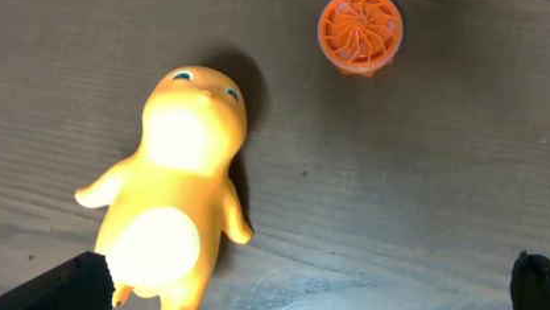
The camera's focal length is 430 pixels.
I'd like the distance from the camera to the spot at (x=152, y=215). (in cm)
23cm
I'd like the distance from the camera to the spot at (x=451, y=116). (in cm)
26cm
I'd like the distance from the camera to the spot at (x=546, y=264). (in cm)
8cm
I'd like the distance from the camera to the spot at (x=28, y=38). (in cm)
33cm
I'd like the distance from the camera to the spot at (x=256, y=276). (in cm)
28cm
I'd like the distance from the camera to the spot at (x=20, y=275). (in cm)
32cm
